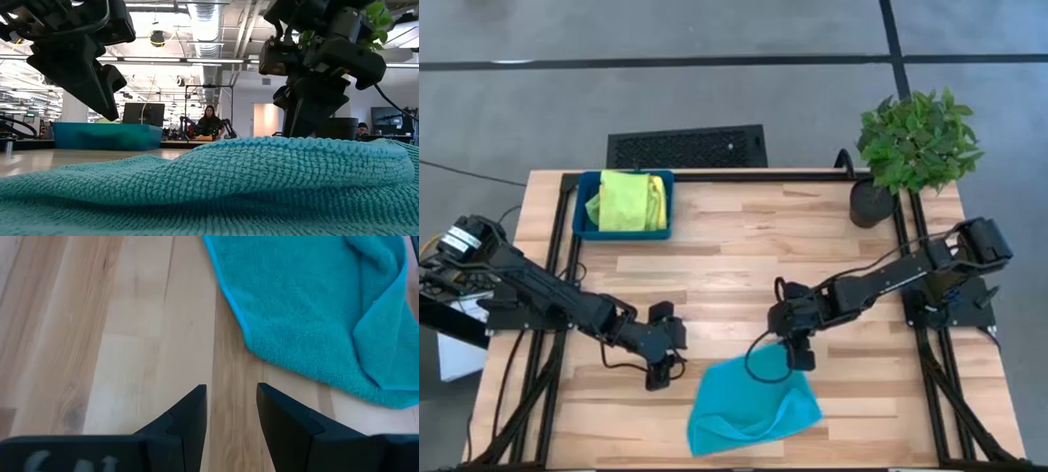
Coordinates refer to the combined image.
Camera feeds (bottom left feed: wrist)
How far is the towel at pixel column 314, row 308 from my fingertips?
14.0 cm.

